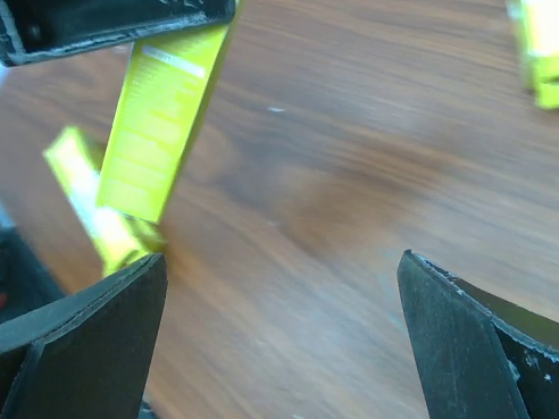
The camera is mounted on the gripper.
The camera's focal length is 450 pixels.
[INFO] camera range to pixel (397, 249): 10.1 inches
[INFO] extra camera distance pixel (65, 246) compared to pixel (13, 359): 13.8 inches
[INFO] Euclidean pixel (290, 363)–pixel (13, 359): 8.6 inches
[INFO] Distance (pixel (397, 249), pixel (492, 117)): 3.6 inches
